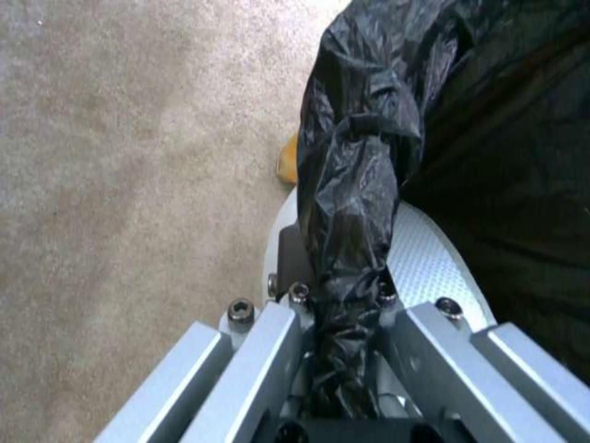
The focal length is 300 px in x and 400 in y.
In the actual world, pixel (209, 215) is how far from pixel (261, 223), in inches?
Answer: Close to 3 inches.
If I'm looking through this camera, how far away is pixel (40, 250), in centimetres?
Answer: 36 centimetres from the camera.
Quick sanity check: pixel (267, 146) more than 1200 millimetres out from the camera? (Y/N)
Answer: N
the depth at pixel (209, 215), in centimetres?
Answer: The depth is 45 centimetres.
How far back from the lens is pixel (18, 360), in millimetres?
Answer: The depth is 329 millimetres.
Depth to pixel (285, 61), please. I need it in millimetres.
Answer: It's roughly 572 millimetres from the lens.
